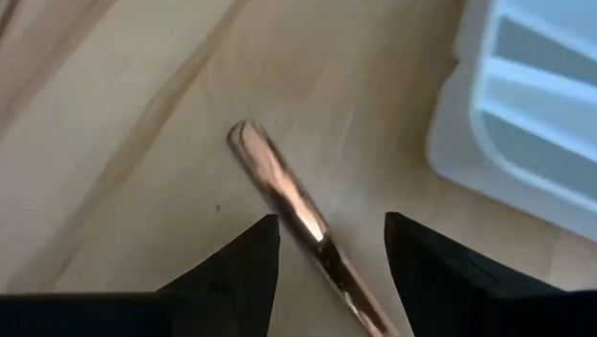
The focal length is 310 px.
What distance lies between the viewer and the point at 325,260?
0.129 metres

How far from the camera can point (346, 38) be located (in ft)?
0.509

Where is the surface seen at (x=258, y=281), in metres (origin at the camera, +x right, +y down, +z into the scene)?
(-0.010, 0.029, 0.079)

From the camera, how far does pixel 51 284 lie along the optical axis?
0.365 feet

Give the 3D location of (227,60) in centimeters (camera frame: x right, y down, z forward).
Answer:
(-3.2, -4.9, 14.2)

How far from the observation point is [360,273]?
0.430 ft

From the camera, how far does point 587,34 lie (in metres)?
0.166

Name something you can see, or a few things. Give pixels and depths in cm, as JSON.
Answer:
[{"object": "slim rose-gold handle", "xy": [279, 194], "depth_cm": 13.1}]

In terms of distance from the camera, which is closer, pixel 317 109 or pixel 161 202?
pixel 161 202

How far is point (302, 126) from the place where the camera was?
14.1 cm

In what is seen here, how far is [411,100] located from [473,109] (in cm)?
5.4

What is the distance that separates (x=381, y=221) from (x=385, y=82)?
68 millimetres

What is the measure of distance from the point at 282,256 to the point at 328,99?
0.241 ft

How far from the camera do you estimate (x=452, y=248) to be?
78mm

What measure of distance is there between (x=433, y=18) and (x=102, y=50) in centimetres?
16.3

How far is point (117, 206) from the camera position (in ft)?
0.395

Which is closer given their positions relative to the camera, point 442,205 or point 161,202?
point 161,202

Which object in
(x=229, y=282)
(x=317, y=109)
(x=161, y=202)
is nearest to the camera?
(x=229, y=282)
